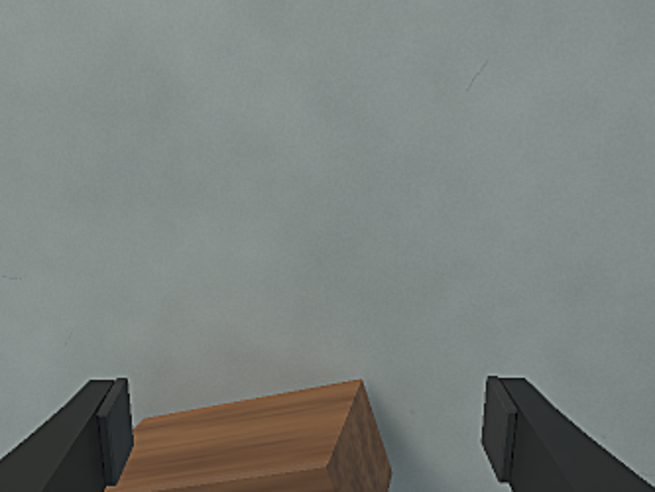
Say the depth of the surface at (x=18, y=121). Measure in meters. 0.221 meters
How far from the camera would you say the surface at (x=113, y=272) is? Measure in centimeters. 22.8 centimeters
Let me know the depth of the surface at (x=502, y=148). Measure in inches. 7.4 inches
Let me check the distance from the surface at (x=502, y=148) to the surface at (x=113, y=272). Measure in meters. 0.136 meters
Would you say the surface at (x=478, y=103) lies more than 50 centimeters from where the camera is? no
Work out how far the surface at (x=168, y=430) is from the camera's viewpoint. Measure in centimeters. 22.4 centimeters
